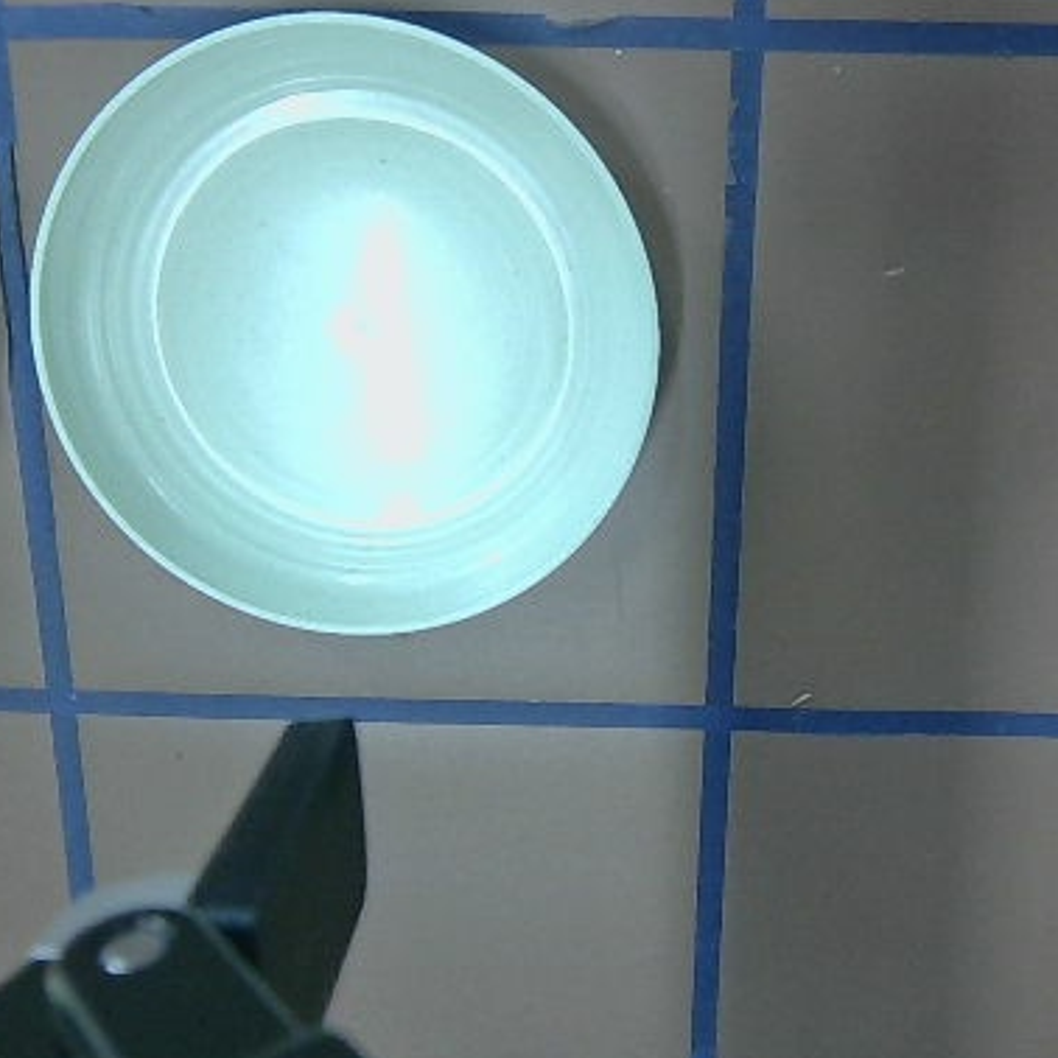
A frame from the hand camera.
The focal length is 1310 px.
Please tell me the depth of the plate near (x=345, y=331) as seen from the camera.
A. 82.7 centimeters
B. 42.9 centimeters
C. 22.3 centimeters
B. 42.9 centimeters
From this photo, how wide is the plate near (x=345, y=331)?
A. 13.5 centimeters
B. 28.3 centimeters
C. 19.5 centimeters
C. 19.5 centimeters
